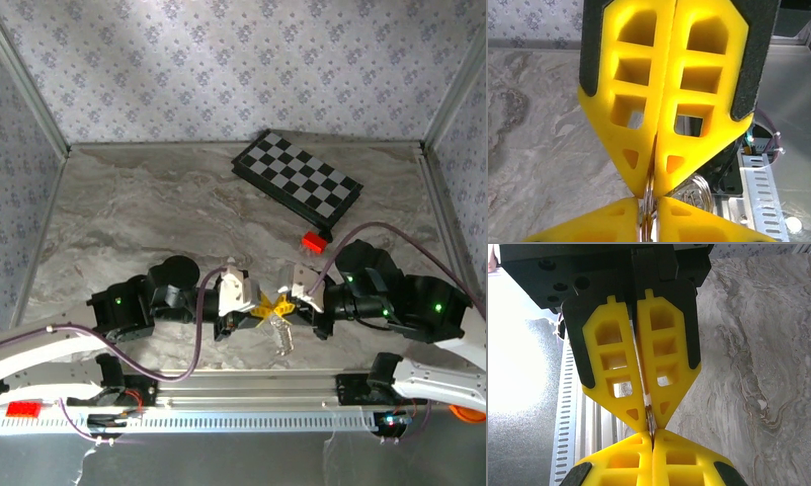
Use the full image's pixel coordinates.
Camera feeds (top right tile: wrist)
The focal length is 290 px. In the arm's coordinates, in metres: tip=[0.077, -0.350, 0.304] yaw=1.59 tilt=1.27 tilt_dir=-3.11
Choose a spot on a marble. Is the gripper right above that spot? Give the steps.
Marble: at (544, 158)
Where the gripper would land: (646, 214)
Error right in the image ≈ -0.170 m
Error up in the image ≈ 0.231 m
Image right, in the arm's axes = (cos(yaw), sin(yaw)) = (cos(1.59), sin(1.59)) = (-0.019, 1.000)
Image up, in the arm's axes = (-sin(yaw), cos(yaw)) = (-1.000, -0.019)
Move = error right · image right + error up · image up = -0.170 · (-0.019, 1.000) + 0.231 · (-1.000, -0.019) = (-0.228, -0.174) m
Goal = tip + move = (0.077, -0.350) + (-0.228, -0.174) = (-0.151, -0.524) m
Length of the move = √((-0.228)² + (-0.174)²) = 0.287 m
Lined up (within 0.02 m)? 0.287 ≥ 0.02, so no
